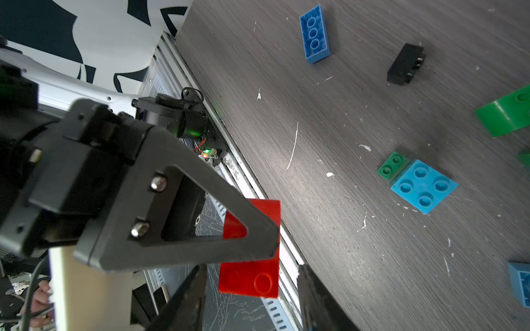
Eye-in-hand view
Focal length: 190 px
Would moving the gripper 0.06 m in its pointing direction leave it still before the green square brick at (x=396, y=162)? Yes.
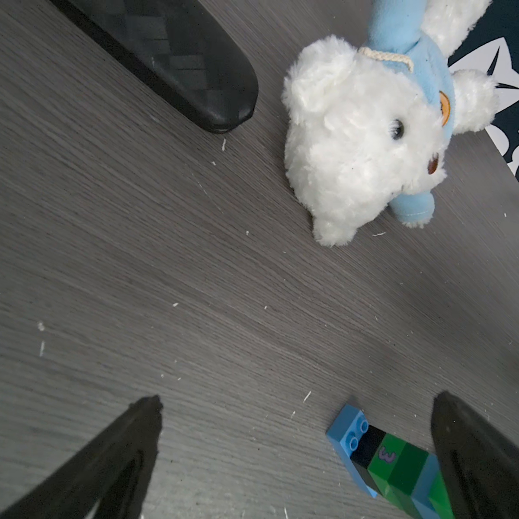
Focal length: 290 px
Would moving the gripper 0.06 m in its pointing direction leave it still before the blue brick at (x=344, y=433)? Yes.
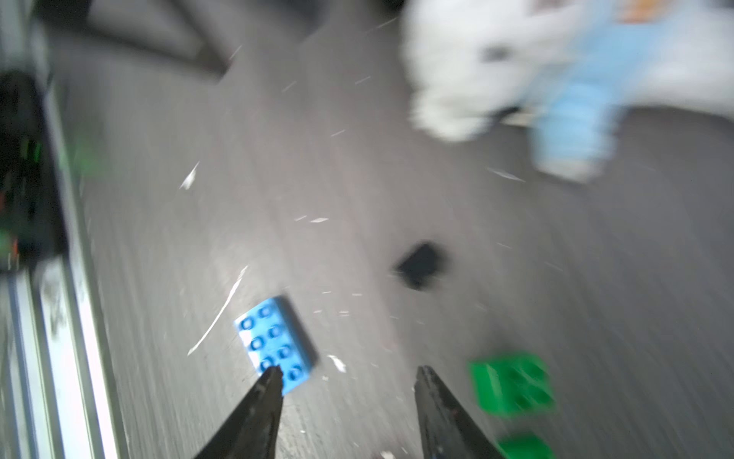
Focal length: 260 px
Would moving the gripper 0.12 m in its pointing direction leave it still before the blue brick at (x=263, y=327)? No.
